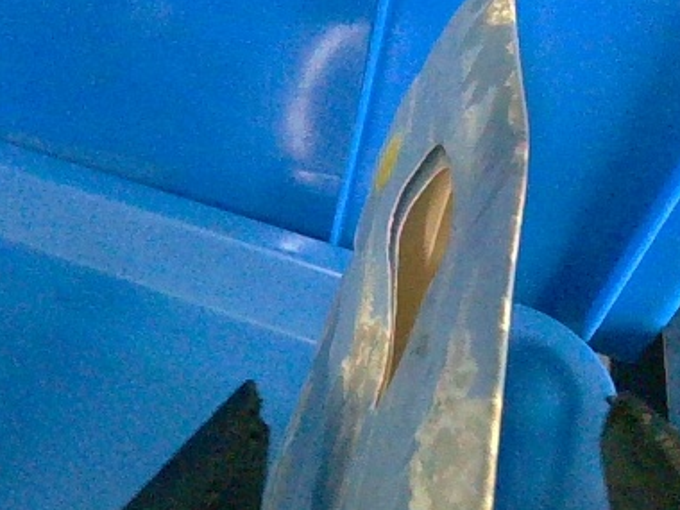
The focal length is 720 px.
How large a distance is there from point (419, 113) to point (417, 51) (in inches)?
3.33

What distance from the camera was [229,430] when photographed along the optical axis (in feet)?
0.28

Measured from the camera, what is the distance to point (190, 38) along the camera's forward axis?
23.0 cm

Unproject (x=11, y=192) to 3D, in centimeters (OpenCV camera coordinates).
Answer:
(-12.6, -2.4, 27.8)

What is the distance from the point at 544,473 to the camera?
0.22 meters

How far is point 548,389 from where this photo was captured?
0.770ft

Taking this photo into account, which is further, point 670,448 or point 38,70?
point 38,70

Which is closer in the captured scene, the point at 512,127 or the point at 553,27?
the point at 512,127

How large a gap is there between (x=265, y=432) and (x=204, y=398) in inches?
5.82

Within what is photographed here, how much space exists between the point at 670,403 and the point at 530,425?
0.222 feet

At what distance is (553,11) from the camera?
188mm

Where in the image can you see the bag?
(410,423)

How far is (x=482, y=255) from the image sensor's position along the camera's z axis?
0.244 feet

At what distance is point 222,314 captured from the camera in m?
0.27

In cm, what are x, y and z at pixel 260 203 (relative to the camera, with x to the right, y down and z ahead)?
(-2.9, -1.9, 26.7)

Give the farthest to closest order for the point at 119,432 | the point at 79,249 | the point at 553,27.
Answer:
the point at 79,249 > the point at 119,432 > the point at 553,27

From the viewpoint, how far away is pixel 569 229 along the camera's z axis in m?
0.23

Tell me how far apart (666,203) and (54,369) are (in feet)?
0.68
